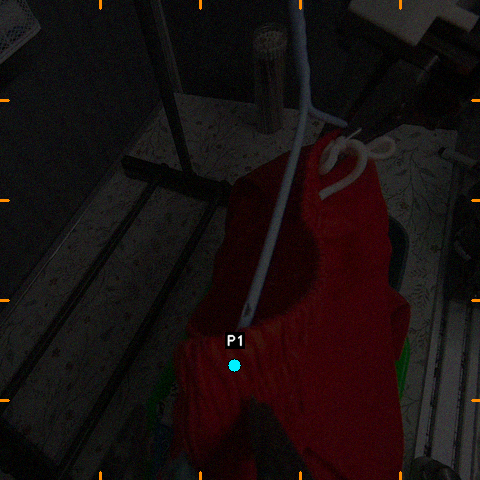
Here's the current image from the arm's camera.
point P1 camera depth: 3.6 in.
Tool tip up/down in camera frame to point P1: Up.
